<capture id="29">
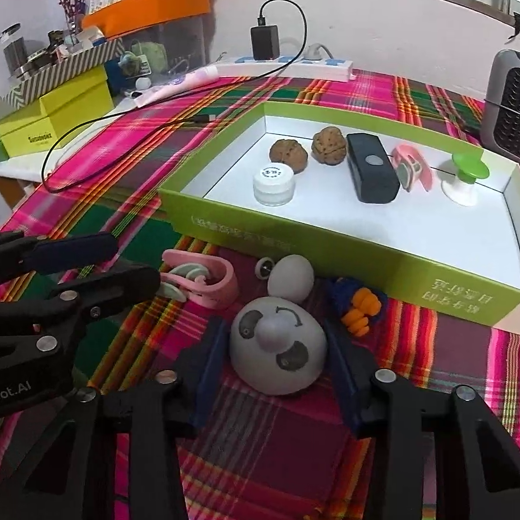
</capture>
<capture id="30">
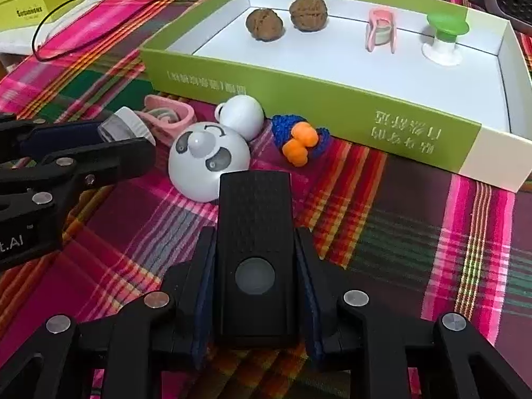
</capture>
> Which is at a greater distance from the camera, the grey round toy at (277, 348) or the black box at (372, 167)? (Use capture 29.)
the black box
